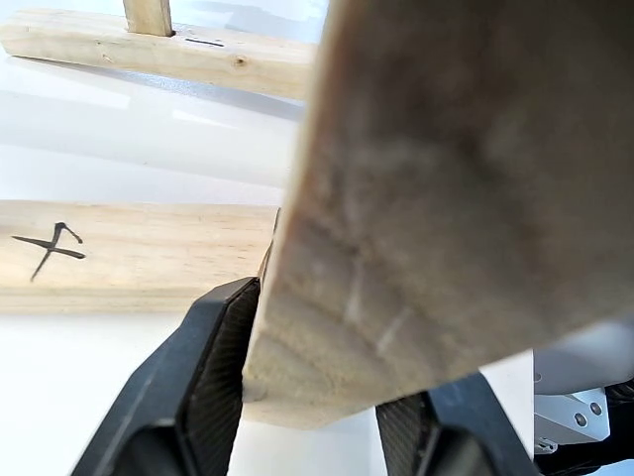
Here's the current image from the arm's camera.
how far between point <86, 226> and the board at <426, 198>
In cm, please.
roughly 12.1 cm
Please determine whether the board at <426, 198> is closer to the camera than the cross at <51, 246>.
yes
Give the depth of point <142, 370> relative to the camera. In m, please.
roughly 0.058 m
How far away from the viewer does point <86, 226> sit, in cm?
roughly 11.1 cm
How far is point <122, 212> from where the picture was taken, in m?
roughly 0.115 m
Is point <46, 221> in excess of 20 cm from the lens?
no
